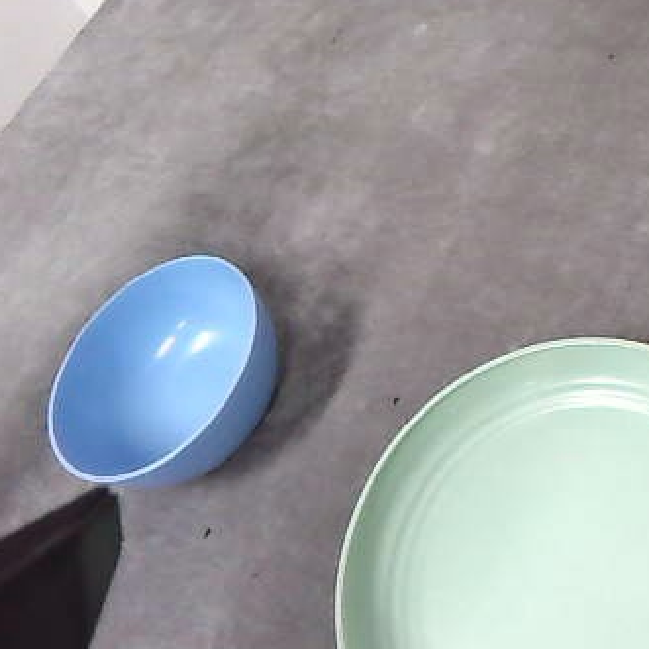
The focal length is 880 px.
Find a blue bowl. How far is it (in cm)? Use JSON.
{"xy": [167, 373], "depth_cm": 53.1}
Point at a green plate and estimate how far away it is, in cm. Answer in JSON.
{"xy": [559, 602], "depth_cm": 36.2}
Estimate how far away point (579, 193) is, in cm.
47.7
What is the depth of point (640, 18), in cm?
52.7
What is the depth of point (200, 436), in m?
0.43
